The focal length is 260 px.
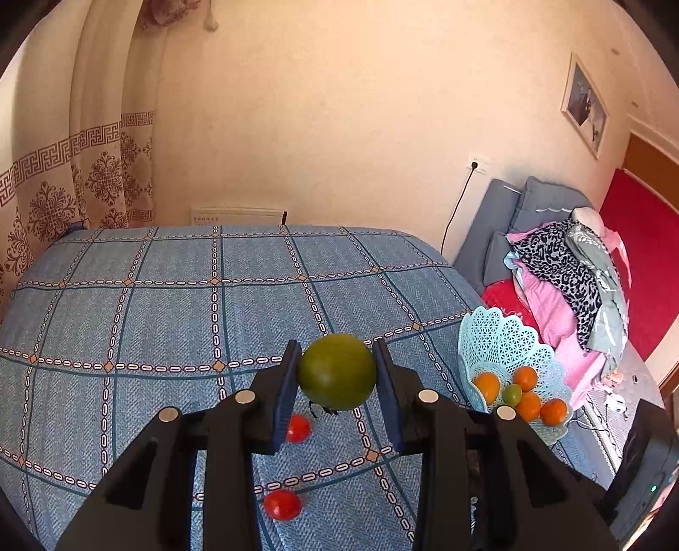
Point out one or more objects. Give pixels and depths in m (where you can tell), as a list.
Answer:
- green round fruit [337, 370]: 0.102 m
- blue checked tablecloth [169, 322]: 0.250 m
- patterned curtain [62, 190]

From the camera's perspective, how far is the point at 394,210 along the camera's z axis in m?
1.261

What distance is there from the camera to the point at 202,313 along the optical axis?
27.8 cm

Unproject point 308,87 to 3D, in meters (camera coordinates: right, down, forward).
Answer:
(-0.114, -0.706, 0.796)

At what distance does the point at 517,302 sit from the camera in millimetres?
1202

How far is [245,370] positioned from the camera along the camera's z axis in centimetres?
24.1

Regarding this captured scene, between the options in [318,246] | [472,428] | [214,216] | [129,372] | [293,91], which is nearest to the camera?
[472,428]

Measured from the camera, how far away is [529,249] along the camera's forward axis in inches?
47.11

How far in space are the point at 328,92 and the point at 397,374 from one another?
1046 millimetres

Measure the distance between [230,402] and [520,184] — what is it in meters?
1.914

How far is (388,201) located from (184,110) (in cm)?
99.0

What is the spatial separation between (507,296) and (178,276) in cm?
151.1

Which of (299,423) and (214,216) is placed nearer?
(299,423)

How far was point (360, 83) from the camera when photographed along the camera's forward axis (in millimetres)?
833

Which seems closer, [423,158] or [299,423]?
[299,423]

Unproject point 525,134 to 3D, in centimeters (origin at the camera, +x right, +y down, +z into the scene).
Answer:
(115.7, -88.5, 114.8)

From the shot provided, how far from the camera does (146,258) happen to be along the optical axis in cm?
31.4

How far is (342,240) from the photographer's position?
49.6cm
